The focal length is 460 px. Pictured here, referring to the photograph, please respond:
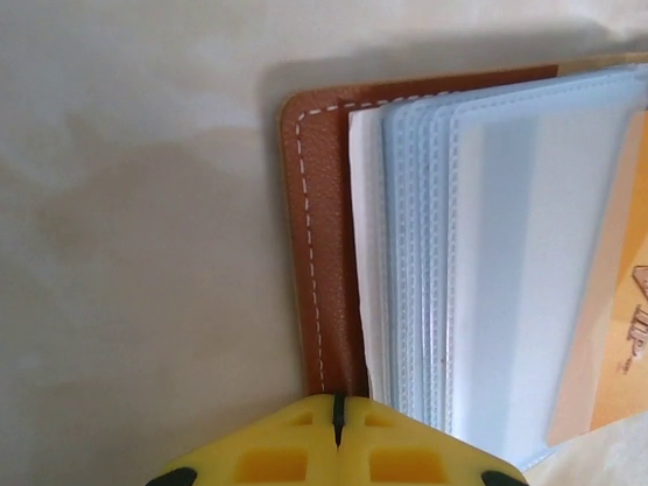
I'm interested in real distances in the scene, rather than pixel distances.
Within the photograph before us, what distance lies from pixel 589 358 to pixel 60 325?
116mm

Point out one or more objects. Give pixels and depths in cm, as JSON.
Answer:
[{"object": "card holder", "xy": [321, 203], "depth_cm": 7.5}, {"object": "orange card", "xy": [646, 273], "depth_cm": 11.0}]

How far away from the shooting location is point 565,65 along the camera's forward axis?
0.098 m

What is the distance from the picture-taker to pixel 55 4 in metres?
0.055

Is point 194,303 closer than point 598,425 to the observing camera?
Yes

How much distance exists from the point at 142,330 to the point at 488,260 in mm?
61

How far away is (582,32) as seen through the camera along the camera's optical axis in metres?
0.097

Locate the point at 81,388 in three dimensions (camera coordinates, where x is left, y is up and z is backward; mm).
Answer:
(37, -22, -70)

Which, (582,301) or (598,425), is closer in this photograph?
(582,301)

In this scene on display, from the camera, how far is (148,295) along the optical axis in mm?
71

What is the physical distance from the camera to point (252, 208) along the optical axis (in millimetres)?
74

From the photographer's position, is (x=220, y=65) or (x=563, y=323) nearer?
(x=220, y=65)

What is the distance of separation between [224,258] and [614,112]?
0.079m

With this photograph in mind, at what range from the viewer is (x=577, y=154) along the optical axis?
0.087 meters

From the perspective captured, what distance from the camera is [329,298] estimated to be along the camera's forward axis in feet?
0.266

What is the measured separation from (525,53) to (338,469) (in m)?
0.085

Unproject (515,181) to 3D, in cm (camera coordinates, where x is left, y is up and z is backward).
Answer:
(-3.4, 1.1, -8.1)

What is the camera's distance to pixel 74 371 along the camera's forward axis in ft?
0.226
